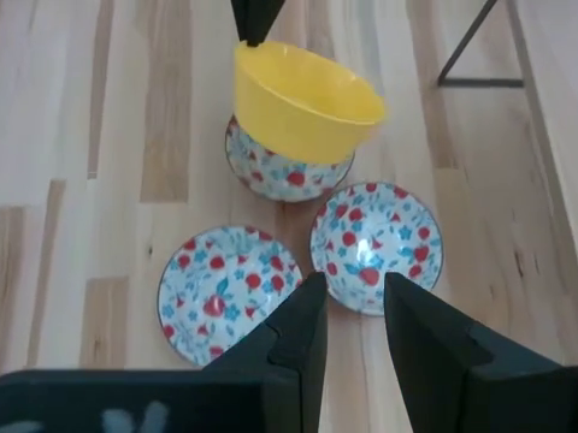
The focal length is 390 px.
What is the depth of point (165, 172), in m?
0.400
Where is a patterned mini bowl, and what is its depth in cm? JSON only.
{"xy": [233, 272], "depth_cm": 36.7}
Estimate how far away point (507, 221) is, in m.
0.427
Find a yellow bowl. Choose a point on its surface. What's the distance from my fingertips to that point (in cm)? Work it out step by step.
Where the fingertips would meet: at (357, 287), depth ≈ 10.9 cm
Yellow bowl: at (307, 122), depth ≈ 24.5 cm
Ahead = object depth - fingertip depth = 24.5 - 10.9 = 13.6 cm
Right of the fingertips ≈ -1.8 cm
Down from the fingertips ≈ -8.0 cm
Total distance = √(ahead² + right² + down²) = √(13.6² + (-1.8)² + (-8.0)²) = 15.9 cm
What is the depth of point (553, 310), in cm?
40.4
